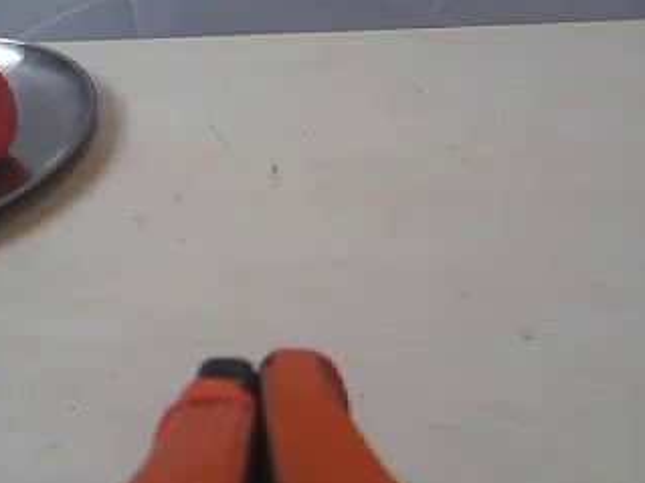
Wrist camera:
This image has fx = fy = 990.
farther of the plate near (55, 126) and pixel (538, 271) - The plate near (55, 126).
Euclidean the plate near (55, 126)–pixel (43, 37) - 27 cm.
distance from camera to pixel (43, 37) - 85 cm.
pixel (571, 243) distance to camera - 49 cm.
